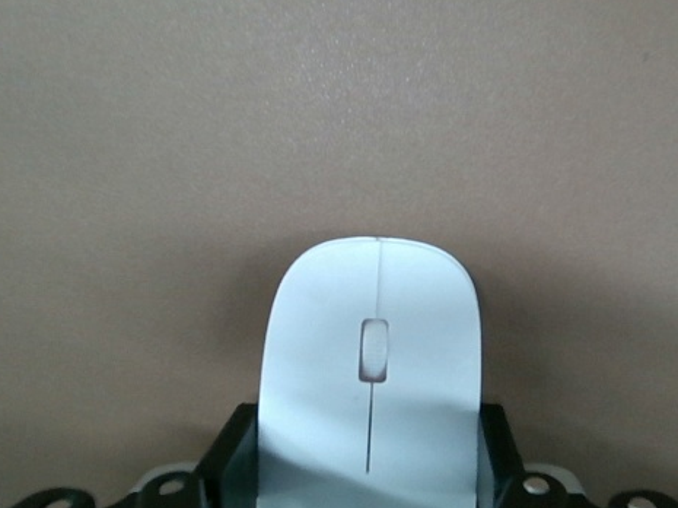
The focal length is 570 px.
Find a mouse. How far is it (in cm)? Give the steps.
Location: (368, 403)
Edges: (260, 399), (478, 402)
Apparent size = √((478 − 260)² + (402 − 399)²) = 218 px
Real size ≈ 5.7 cm
Depth = focal length × real size / apparent size = 570 × 5.7 / 218 = 14.9 cm
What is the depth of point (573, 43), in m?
0.162
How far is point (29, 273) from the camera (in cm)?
16.3
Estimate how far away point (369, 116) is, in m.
0.162
